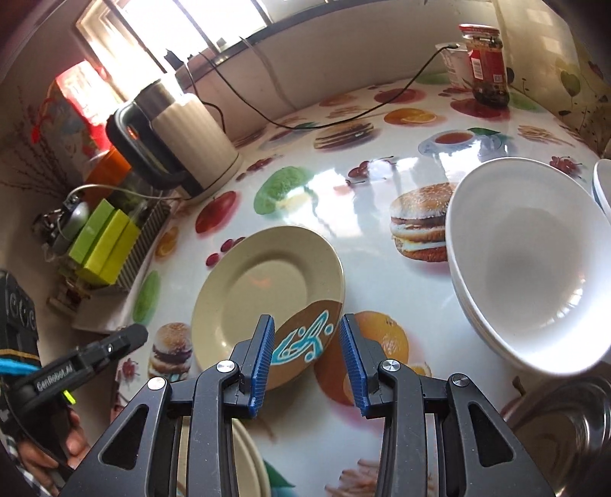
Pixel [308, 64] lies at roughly 14.8 inches from the camera.
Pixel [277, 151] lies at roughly 14.4 inches from the camera.
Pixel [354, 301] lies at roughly 6.4 inches from the camera.
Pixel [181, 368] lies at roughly 7.8 inches from the camera.
